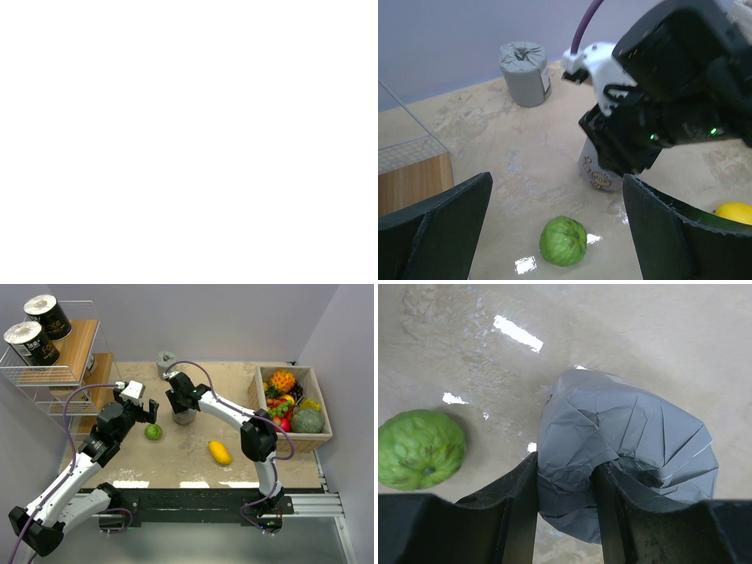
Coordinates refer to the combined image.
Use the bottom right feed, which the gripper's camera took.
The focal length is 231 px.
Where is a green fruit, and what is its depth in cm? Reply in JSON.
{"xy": [419, 450], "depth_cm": 18.3}
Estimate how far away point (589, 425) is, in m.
0.129
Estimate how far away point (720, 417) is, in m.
0.240
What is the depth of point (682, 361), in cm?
23.0
